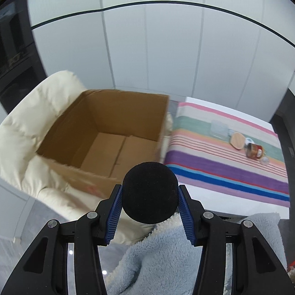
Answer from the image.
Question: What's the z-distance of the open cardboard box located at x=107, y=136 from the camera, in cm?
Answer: The camera is 57.4 centimetres from the open cardboard box located at x=107, y=136.

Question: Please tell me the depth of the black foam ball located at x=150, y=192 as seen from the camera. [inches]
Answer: 4.3 inches from the camera.

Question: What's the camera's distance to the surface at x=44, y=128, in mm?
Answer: Around 422 millimetres.

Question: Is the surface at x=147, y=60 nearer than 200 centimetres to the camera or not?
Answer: yes

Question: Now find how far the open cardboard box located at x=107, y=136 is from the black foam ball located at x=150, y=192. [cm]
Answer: My estimate is 50.2 centimetres.

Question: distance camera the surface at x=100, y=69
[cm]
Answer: 118.8 centimetres.

